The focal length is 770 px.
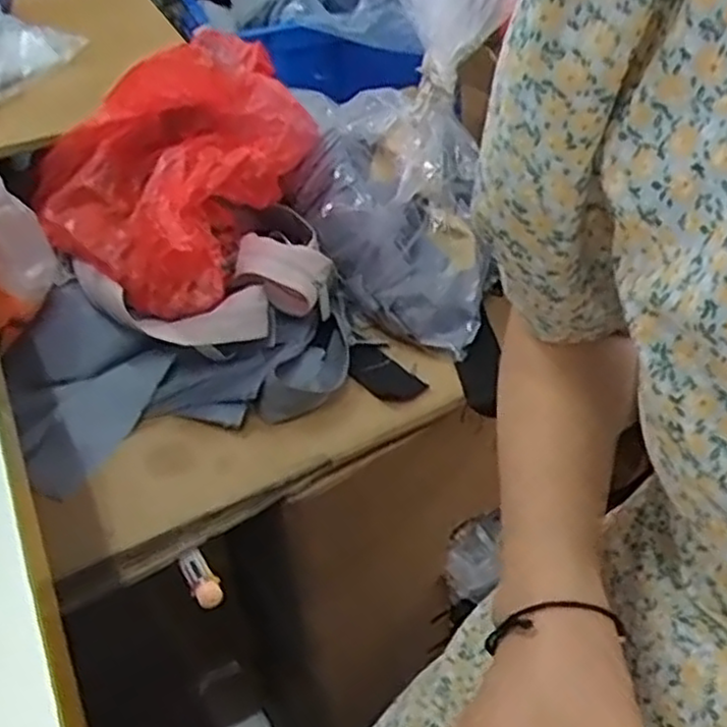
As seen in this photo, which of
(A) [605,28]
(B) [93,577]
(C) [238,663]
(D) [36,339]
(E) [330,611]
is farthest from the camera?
(C) [238,663]

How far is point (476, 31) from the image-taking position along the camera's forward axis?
57.0 centimetres

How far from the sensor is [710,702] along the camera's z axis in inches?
11.83

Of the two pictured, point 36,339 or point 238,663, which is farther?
point 238,663

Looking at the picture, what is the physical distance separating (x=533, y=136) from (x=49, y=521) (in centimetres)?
41.2

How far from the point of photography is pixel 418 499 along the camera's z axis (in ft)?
2.128

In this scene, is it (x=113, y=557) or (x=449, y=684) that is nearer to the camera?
(x=449, y=684)

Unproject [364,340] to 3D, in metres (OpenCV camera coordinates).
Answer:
(0.000, -0.019, 0.635)

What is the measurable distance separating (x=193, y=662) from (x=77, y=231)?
1.531 ft

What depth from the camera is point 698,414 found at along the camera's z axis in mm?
251

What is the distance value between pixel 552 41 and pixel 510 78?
24mm

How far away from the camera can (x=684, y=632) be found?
324mm

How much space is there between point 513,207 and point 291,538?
0.356 metres

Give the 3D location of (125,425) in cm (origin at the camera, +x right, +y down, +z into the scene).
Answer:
(-18.0, 4.7, 58.2)

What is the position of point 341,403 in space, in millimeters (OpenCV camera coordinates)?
(-17, 30, 582)

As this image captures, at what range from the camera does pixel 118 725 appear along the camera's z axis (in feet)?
2.523

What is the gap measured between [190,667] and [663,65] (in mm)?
741

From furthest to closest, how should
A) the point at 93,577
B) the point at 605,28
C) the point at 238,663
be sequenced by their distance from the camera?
the point at 238,663 > the point at 93,577 > the point at 605,28

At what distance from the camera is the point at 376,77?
3.361 feet

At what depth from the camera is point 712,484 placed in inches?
9.79

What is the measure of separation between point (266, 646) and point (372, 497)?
34.9 centimetres

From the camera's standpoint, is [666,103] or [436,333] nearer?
[666,103]

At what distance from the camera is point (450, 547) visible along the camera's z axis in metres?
0.731
